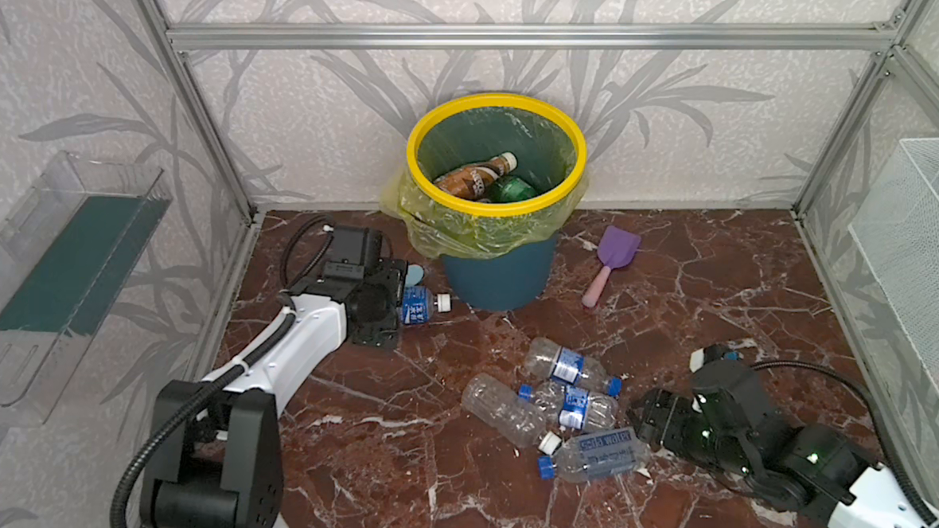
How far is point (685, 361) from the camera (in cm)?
100.5
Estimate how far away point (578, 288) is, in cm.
110.5
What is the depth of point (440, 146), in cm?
98.2
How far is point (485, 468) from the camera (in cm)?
89.0
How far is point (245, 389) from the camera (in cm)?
48.3
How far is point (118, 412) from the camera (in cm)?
87.8
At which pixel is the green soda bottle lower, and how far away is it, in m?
(502, 190), 1.024 m
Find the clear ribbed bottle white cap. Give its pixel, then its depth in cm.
(522, 420), 87.7 cm
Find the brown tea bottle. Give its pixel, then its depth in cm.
(465, 183), 97.8 cm
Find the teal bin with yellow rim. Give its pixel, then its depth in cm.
(520, 283), 111.3 cm
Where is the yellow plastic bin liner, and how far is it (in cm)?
(448, 236), 88.1 cm
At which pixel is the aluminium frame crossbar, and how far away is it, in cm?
(185, 38), 96.0 cm
